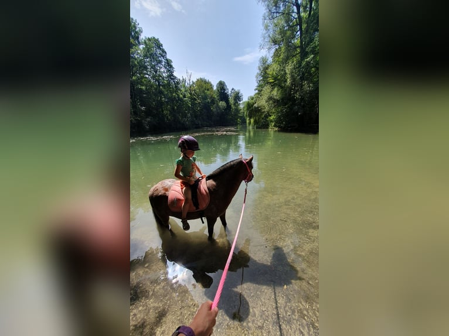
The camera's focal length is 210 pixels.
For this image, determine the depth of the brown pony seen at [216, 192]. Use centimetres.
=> Maybe 246.9 centimetres.
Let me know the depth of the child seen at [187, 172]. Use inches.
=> I'd say 90.8 inches.
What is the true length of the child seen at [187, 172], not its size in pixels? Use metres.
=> About 1.047 metres, I think.
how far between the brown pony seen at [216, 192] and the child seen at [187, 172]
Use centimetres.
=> Roughly 42.7 centimetres.
